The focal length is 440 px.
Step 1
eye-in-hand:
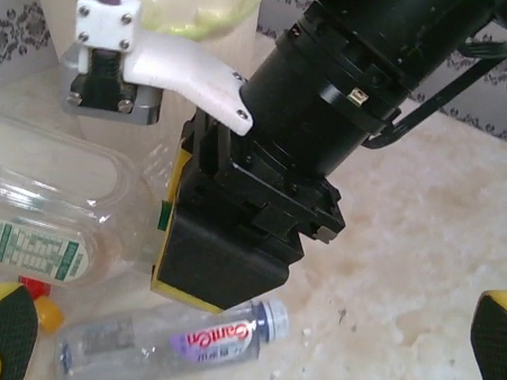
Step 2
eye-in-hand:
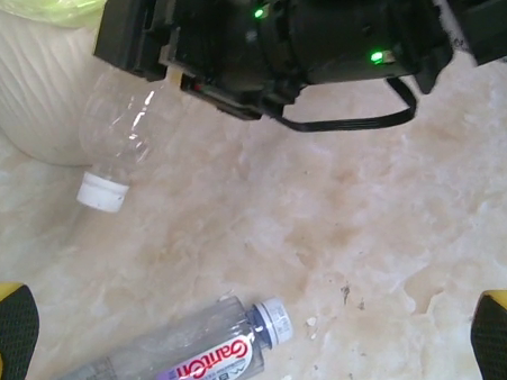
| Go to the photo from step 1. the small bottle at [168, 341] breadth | 61 millimeters |
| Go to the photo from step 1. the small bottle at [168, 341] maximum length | 193 millimeters |
